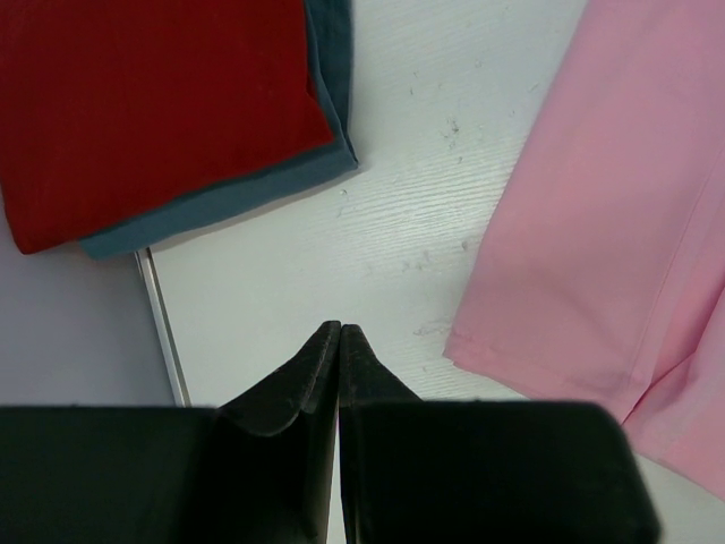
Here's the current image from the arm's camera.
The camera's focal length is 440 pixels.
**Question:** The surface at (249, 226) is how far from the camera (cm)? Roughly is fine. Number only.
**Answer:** 38

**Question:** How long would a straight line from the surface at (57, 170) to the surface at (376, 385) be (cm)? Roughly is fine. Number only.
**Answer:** 34

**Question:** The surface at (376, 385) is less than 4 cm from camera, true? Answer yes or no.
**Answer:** No

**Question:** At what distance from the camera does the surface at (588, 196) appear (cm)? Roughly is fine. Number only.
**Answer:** 31

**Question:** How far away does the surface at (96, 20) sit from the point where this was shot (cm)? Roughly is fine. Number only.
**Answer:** 30

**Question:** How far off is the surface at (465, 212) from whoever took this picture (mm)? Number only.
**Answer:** 331

